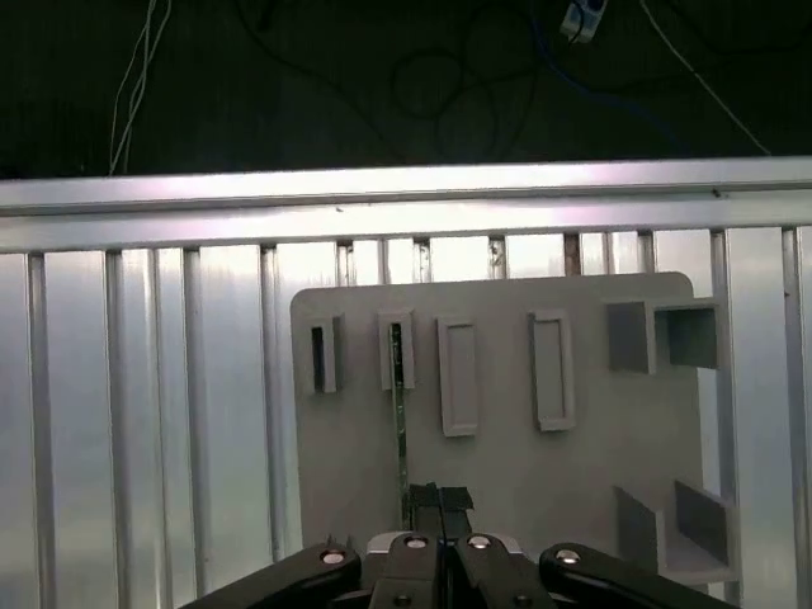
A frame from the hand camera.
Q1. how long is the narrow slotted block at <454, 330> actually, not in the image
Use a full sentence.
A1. End to end, the narrow slotted block at <454, 330> spans about 5.7cm.

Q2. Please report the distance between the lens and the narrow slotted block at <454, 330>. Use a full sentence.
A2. From where the picture was taken, the narrow slotted block at <454, 330> is about 24.5cm away.

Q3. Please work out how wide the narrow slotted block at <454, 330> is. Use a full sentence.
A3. The narrow slotted block at <454, 330> has a width of 1.8cm.

